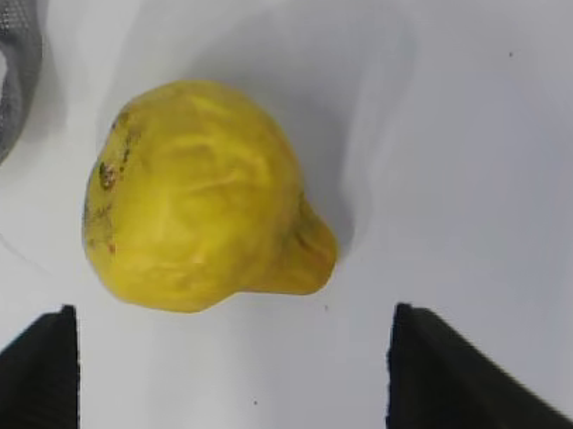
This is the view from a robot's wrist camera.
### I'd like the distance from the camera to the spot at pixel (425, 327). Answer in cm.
11.0 cm

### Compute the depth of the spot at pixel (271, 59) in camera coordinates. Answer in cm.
27.1 cm

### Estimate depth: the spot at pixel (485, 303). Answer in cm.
29.3 cm

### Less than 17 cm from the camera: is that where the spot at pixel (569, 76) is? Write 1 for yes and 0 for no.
0

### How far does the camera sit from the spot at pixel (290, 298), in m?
0.286 m

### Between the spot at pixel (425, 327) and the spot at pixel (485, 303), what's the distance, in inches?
7.6 in

